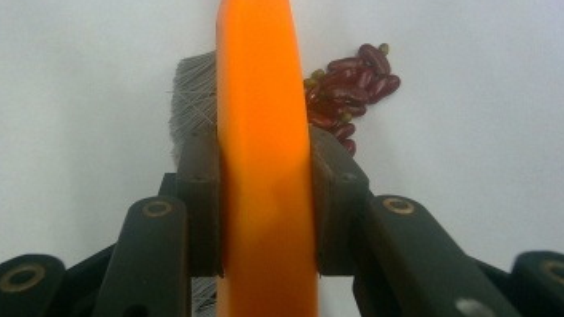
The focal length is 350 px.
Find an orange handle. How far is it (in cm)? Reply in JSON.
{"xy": [267, 314], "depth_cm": 7.8}
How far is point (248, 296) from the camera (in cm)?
7.8
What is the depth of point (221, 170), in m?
0.086
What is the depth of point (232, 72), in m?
0.088
